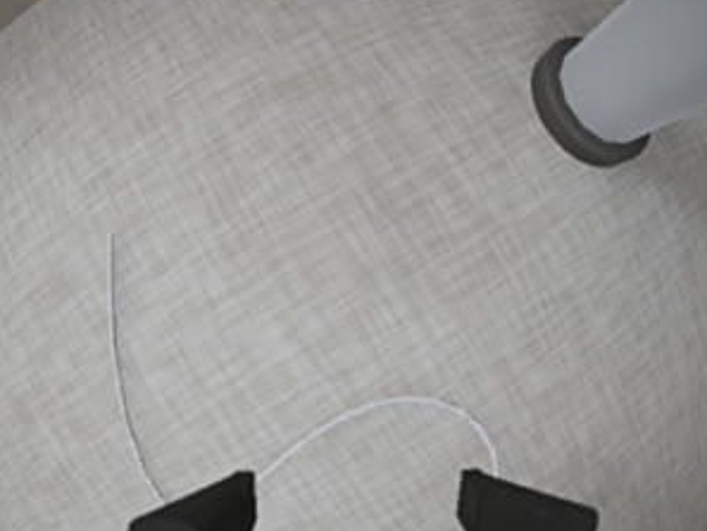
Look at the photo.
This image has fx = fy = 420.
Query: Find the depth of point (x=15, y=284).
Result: Somewhere near 20.8 cm.
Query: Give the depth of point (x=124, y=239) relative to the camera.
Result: Maybe 21.6 cm.
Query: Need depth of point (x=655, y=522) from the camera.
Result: Its depth is about 23.1 cm.
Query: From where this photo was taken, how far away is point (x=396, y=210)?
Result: I'd estimate 22.8 cm.
